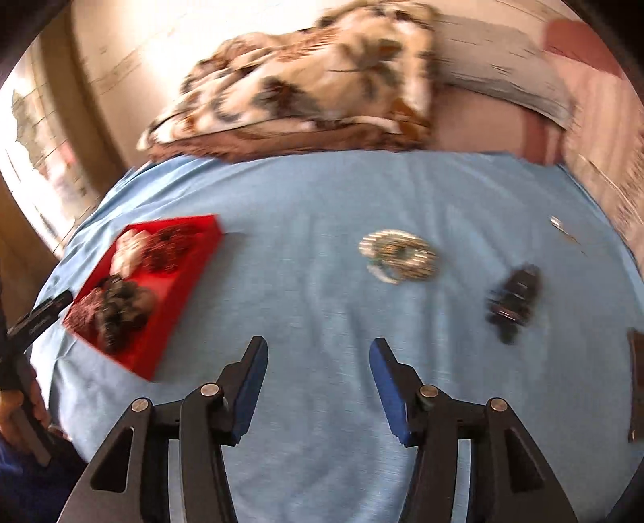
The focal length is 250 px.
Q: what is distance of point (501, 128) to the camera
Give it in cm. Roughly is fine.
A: Roughly 36 cm
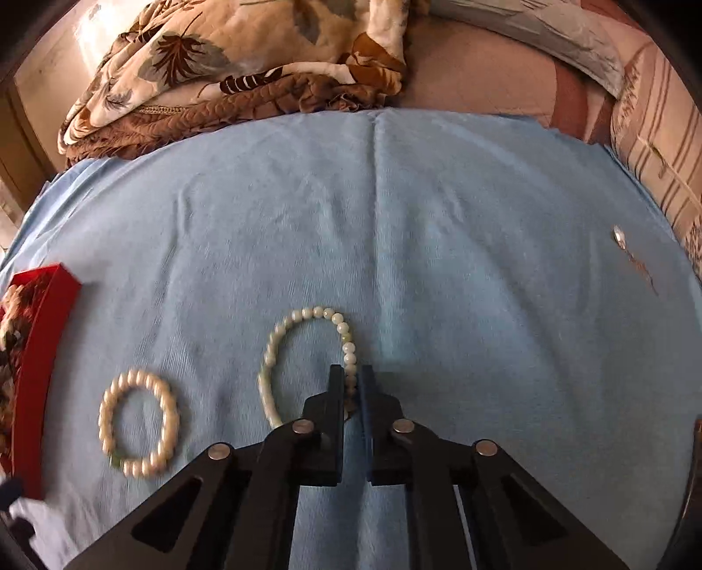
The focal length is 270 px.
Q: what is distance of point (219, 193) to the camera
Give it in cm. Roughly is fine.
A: Roughly 20 cm
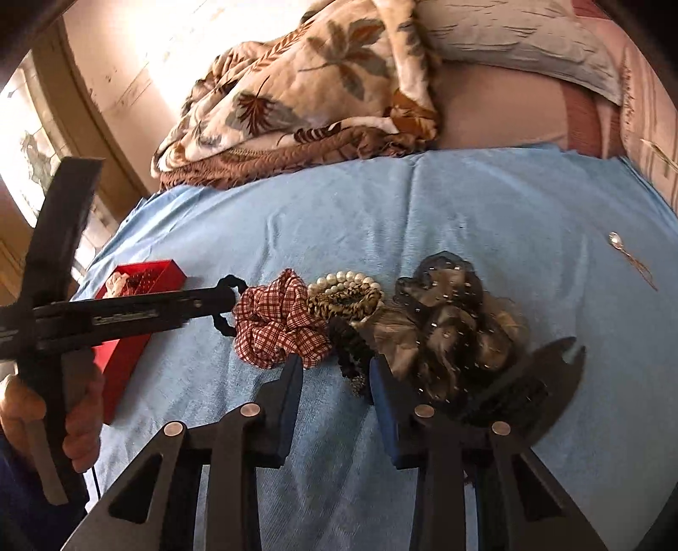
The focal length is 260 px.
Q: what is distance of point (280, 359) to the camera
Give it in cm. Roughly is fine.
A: Roughly 18 cm
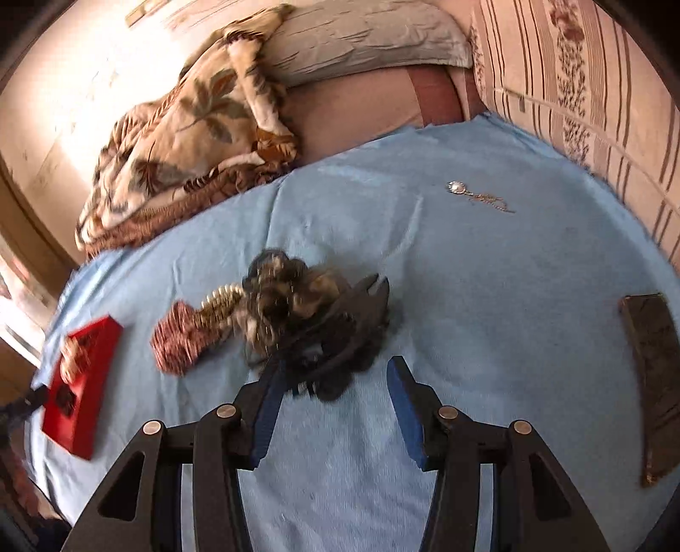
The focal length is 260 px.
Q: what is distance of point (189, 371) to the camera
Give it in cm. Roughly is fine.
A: Roughly 23 cm
